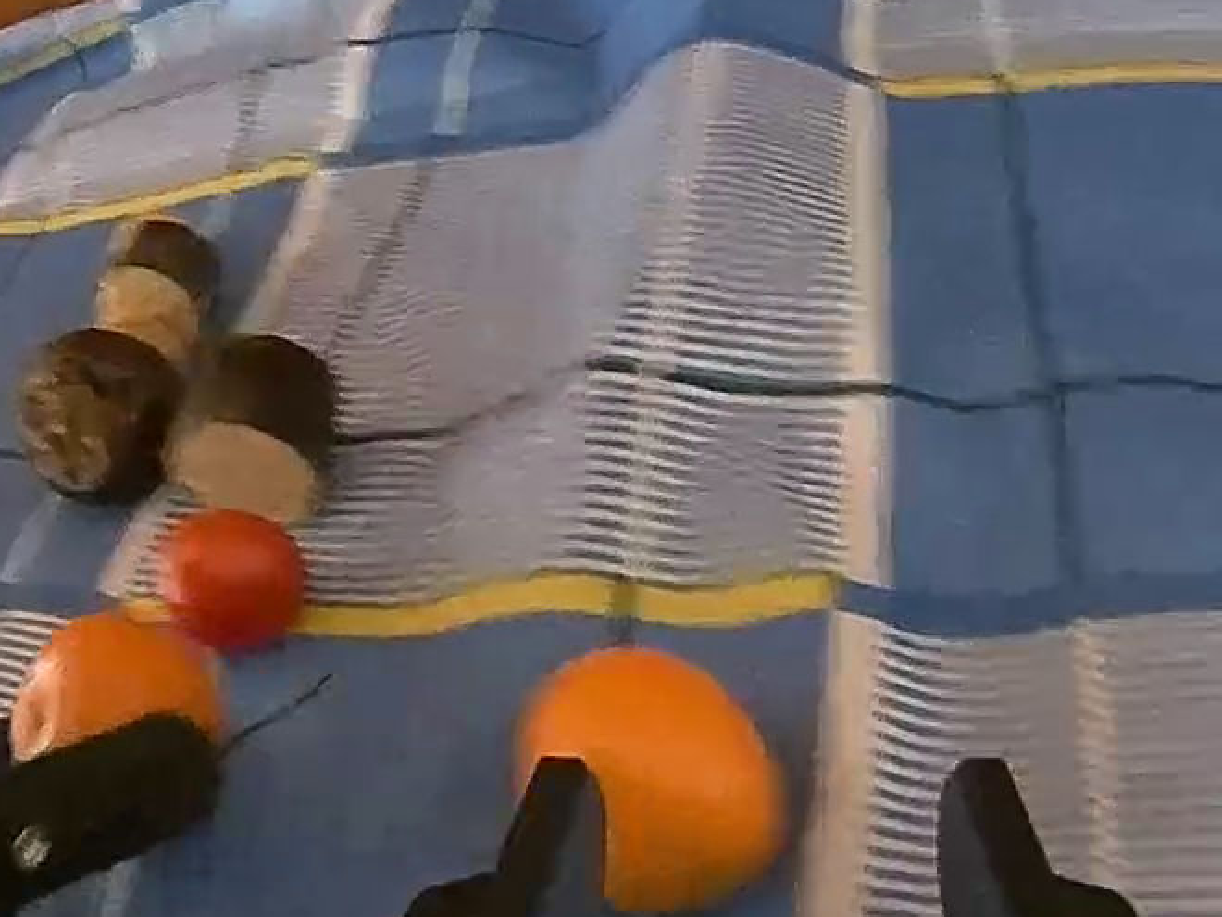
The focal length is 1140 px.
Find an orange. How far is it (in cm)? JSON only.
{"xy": [684, 767], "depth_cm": 15.0}
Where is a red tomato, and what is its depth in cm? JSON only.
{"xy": [232, 577], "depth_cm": 19.9}
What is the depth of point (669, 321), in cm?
22.4
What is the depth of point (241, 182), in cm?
32.5
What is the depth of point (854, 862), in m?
0.158
